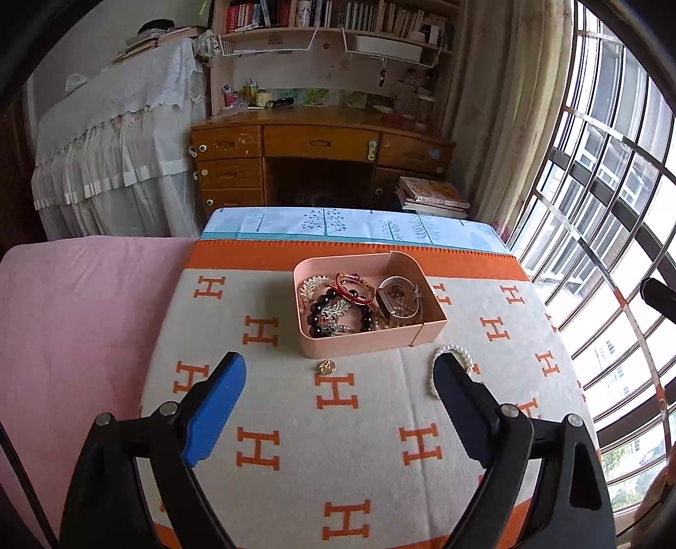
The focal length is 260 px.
Could you check which is nearer to the camera, the small gold pendant located at [327, 366] or the pink tray located at [374, 267]?
The small gold pendant.
Hey, how wide's the pink tray located at [374, 267]?
Roughly 0.180 m.
Measure how far the pink tray located at [374, 267] and the small gold pendant located at [327, 366] are from each other.
Roughly 0.167 m.
